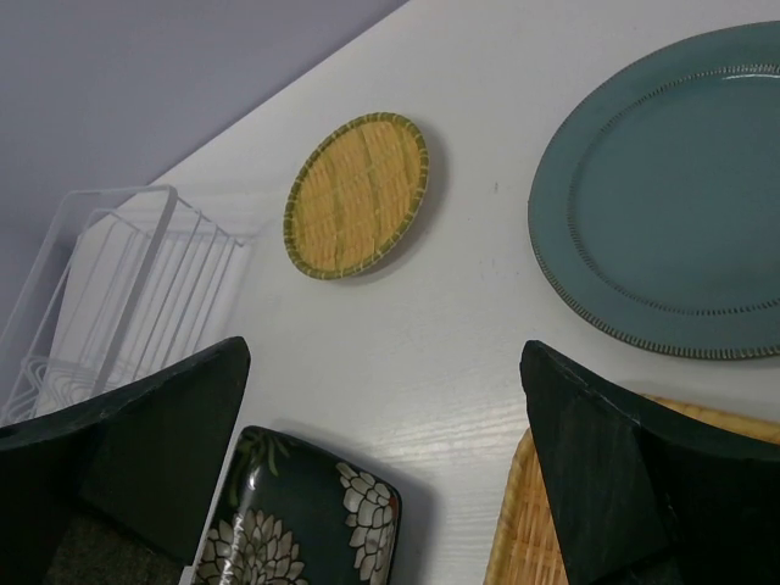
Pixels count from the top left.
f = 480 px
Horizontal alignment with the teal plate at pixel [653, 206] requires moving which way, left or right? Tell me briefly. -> I'd say right.
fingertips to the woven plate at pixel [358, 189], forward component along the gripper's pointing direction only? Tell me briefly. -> 30.0 centimetres along the approach axis.
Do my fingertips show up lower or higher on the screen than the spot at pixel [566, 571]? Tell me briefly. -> In the image, the fingertips appear higher than the spot at pixel [566, 571].
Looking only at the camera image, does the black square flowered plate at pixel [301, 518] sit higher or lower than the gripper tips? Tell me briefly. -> The black square flowered plate at pixel [301, 518] is lower in the camera image.
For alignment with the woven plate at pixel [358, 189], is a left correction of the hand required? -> yes
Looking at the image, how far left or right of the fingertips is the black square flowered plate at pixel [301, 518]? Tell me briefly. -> Approximately 7.5 centimetres left.
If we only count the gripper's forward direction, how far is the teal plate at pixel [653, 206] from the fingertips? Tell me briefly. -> That'd be 16.1 centimetres.
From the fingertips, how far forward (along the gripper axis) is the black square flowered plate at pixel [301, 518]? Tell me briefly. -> The black square flowered plate at pixel [301, 518]: 2.4 centimetres.
